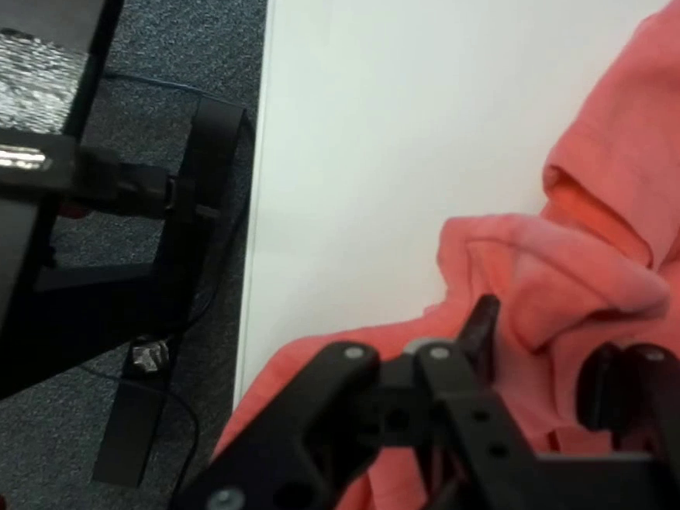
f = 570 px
<question>What's the distance from my viewpoint to the white desk located at column 367, row 129 in metres? Use a full sentence.</question>
<answer>The image puts the white desk located at column 367, row 129 at a depth of 0.240 m.</answer>
<question>What is the distance between the camera and point column 426, row 186 in metres? Use a full sentence.</question>
<answer>Point column 426, row 186 is at a depth of 0.242 m.</answer>
<question>Find the real distance, not the image one, between point column 447, row 142 and point column 187, row 497. (Unit: metres) Use a full sentence.</question>
<answer>The segment joining point column 447, row 142 and point column 187, row 497 has a length of 0.189 m.</answer>
<question>How far is point column 447, row 142 from where the picture was taken in metres? Use a full sentence.</question>
<answer>The camera is separated from point column 447, row 142 by 0.242 m.</answer>
